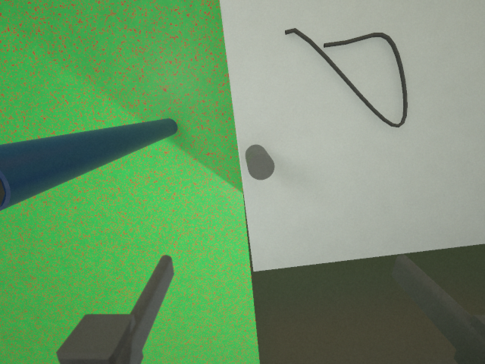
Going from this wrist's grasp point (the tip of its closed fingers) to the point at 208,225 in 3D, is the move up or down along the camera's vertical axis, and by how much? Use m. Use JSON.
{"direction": "down", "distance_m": 0.238}

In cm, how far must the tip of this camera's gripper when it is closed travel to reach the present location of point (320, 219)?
26.6

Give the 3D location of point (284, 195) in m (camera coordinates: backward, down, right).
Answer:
(-0.328, 0.022, 0.065)

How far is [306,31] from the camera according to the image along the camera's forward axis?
25.8cm

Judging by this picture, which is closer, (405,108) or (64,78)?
(405,108)

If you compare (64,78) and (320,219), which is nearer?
(320,219)

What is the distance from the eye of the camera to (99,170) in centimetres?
121.0

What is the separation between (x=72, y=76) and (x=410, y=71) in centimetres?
136.6

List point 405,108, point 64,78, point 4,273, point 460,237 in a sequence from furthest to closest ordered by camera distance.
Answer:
point 4,273 > point 64,78 > point 460,237 > point 405,108

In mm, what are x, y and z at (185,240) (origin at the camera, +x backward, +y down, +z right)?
(-1384, 383, -368)

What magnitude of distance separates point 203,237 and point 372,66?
1289 mm

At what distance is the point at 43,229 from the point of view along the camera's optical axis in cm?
132.0

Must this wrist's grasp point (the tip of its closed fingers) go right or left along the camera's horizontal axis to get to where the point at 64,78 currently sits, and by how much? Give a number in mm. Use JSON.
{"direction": "left", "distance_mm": 903}

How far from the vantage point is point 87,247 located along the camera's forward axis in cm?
137.5

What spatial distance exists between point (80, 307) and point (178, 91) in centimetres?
166.5

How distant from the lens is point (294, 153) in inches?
12.05

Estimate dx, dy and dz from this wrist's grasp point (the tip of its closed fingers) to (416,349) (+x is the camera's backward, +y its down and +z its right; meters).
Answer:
(-0.306, 0.281, 0.316)

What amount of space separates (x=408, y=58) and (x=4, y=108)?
65.43 inches

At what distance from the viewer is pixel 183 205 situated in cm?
130.1

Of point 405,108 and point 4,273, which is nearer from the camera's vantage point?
point 405,108

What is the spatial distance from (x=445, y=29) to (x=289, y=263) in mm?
386

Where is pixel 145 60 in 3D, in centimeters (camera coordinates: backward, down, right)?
(-103.9, -59.2, -47.3)

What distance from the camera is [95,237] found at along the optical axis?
1.35 m

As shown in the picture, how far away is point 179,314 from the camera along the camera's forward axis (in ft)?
5.23

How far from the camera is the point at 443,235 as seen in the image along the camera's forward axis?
0.36 metres

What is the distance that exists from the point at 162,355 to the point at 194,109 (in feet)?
6.37

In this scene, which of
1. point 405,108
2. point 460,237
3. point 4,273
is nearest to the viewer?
point 405,108
